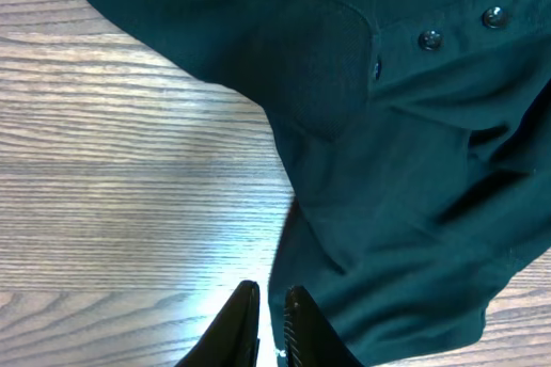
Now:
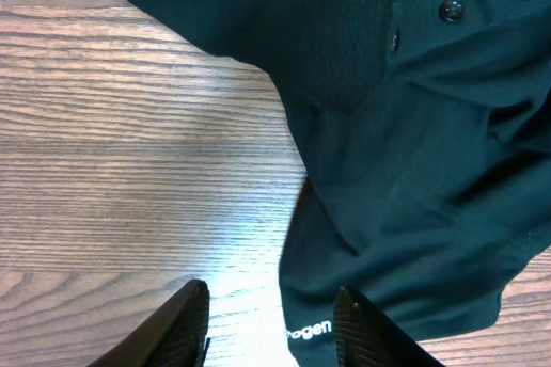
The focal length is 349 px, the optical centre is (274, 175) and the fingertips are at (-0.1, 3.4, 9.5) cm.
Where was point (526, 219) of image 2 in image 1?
[507, 237]
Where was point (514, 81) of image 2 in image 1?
[490, 106]
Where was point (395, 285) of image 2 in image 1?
[382, 302]
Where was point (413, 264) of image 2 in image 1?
[399, 281]
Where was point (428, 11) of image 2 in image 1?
[408, 40]
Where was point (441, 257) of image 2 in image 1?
[426, 275]
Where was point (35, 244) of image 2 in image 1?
[25, 264]
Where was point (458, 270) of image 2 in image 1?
[443, 287]
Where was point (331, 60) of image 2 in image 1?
[315, 89]
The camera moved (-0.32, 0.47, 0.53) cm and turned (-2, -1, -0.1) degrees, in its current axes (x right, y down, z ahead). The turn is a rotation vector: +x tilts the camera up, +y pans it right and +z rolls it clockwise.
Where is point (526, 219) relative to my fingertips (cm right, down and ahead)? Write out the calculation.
Same point in image 1: (507, 237)
Lens distortion: small
Corrected for the turn = (507, 237) rotated by (2, 1, 0.1) degrees = (514, 226)
Parallax in x = 514 - 526 = -12 px
Pixels from centre = 514 - 274 = 240 px
Depth = (focal length * move right - pixels from centre * move ahead) / parallax = (349 * (-0.32) - 240 * 0.53) / (-12) = (-111.68 - 127.2) / (-12) = -238.88 / (-12) = 19.9 cm
Right of the camera ≈ 14.6 cm
Down from the camera ≈ 2.5 cm
Offset = (right, down, depth) - fingertips = (14.6, 2.5, 19.9) - (-0.1, 3.4, 9.5) = (14.7, -0.9, 10.4) cm
Between the fingers? no
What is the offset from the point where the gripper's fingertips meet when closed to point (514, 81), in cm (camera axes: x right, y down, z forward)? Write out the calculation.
Same point in image 1: (490, 106)
Lens distortion: small
Corrected for the turn = (490, 106) rotated by (2, 1, 0.1) degrees = (500, 93)
Parallax in x = 500 - 514 = -14 px
Pixels from centre = 500 - 274 = 226 px
Depth = (focal length * move right - pixels from centre * move ahead) / parallax = (349 * (-0.32) - 226 * 0.53) / (-14) = (-111.68 - 119.78) / (-14) = -231.46 / (-14) = 16.5 cm
Right of the camera ≈ 11.5 cm
Down from the camera ≈ -4.6 cm
Offset = (right, down, depth) - fingertips = (11.5, -4.6, 16.5) - (-0.1, 3.4, 9.5) = (11.6, -8.0, 7.0) cm
Between the fingers? no
